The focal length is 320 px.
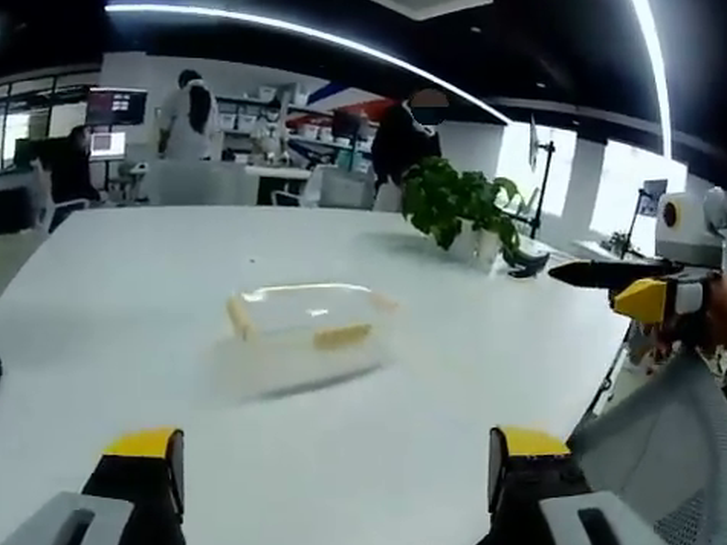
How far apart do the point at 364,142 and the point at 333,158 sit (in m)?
0.560

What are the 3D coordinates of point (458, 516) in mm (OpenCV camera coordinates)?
(77, 189, 192)

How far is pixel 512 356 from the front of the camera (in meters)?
0.454

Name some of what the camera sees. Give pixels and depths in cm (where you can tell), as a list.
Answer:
- white table [177, 309]: 40.0 cm
- mesh office chair [674, 446]
- clear plastic food container [307, 327]
- potted green plant [460, 205]: 84.4 cm

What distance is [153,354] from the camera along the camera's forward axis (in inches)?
11.72

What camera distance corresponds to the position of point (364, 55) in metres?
4.735

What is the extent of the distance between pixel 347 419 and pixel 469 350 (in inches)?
9.54

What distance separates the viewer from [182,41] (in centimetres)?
370.1

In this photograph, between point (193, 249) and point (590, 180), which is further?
point (590, 180)

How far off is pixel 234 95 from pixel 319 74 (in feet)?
5.378

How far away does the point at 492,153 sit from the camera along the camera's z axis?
19.347 ft

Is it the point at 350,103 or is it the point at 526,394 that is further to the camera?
the point at 350,103

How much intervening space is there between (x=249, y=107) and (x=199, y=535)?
6.298m

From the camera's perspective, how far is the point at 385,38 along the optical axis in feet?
12.844

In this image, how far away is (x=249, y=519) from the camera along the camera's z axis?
0.536 ft

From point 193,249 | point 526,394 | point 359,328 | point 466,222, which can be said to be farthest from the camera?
point 466,222

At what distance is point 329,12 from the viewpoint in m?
3.258

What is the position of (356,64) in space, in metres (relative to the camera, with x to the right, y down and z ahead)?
(-0.091, -3.785, 5.032)
